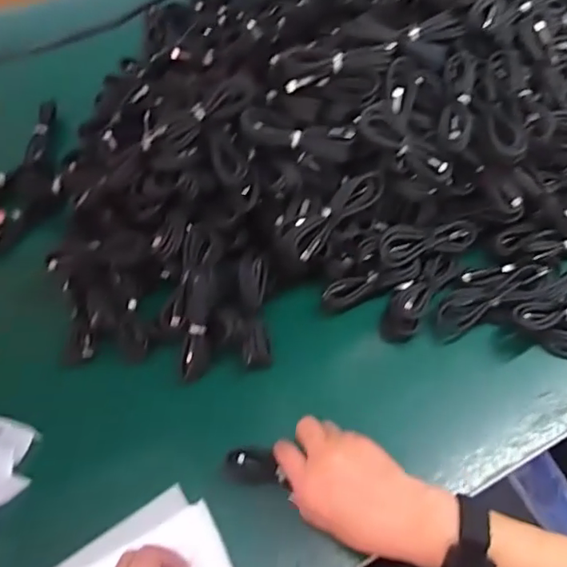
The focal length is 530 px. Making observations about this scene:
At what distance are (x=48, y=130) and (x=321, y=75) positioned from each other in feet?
1.354

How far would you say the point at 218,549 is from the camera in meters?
0.470

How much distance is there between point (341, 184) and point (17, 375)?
42.1 cm

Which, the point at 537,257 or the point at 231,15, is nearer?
the point at 537,257

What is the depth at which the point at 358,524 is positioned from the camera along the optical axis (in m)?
0.410

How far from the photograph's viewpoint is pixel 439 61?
54.4 centimetres

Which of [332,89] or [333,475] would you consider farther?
[332,89]

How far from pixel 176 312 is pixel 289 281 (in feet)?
0.397

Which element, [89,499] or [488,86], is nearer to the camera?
[488,86]

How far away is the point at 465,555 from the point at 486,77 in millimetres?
447

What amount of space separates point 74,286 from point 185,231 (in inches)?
5.43

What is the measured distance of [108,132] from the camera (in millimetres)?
659

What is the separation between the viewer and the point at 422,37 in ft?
1.791

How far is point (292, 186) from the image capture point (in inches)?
20.04

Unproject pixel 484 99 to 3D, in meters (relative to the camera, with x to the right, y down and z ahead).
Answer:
(0.213, -0.195, 0.528)

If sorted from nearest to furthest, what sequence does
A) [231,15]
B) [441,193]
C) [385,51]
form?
1. [385,51]
2. [441,193]
3. [231,15]

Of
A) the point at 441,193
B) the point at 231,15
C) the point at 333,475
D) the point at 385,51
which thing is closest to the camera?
the point at 333,475

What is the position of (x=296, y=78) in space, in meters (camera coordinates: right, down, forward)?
(0.014, -0.206, 0.520)

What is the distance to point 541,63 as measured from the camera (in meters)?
0.527

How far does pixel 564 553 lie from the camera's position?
37.2 centimetres

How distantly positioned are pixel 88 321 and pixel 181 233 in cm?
12.8

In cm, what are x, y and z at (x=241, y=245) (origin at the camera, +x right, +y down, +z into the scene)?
(-4.2, -4.3, 58.4)

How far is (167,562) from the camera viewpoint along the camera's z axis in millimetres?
443
